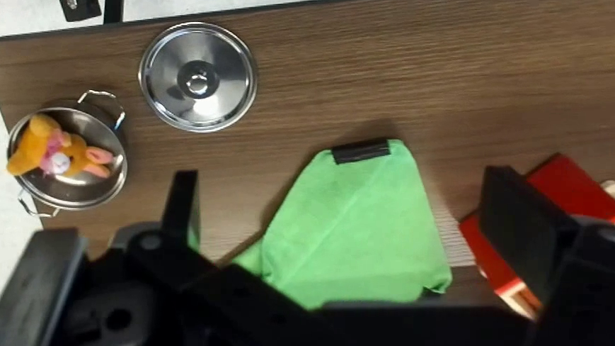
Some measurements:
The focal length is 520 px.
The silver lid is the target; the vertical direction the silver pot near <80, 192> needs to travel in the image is up.
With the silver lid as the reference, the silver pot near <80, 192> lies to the left in the picture.
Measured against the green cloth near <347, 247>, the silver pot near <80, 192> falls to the left in the image.
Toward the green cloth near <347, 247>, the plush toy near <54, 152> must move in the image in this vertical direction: down.
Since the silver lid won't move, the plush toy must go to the right in the image to meet it.
